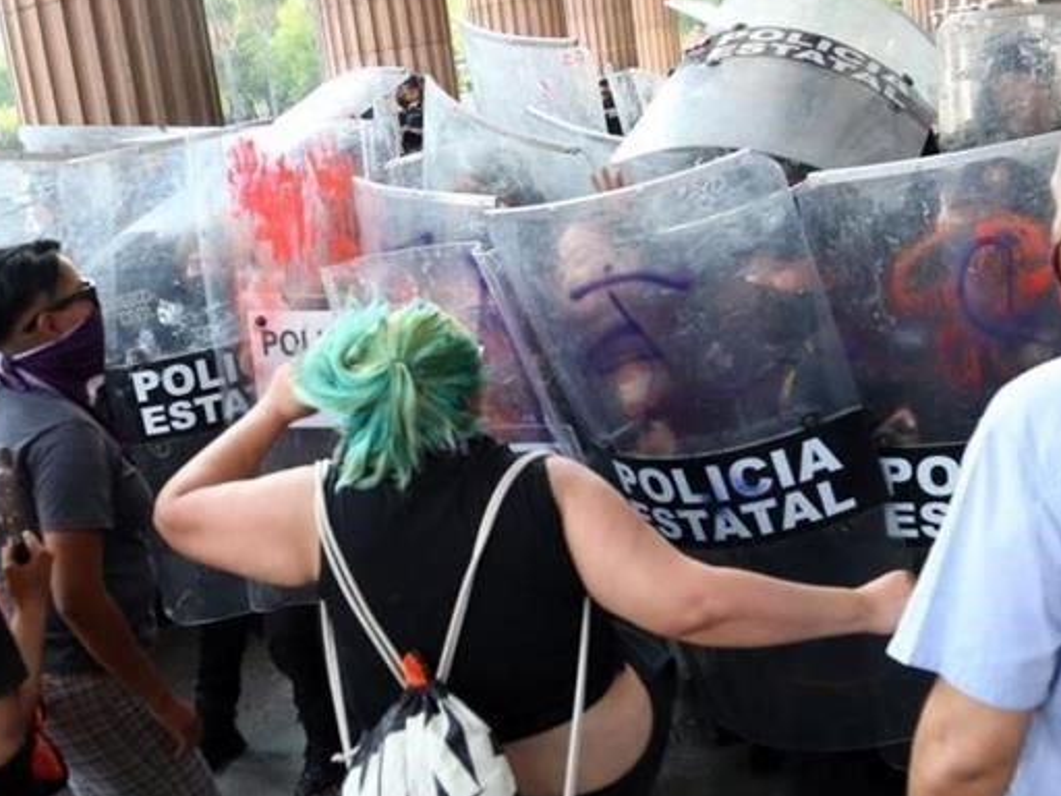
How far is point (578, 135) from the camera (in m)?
4.176
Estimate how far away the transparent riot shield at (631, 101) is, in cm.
728.5
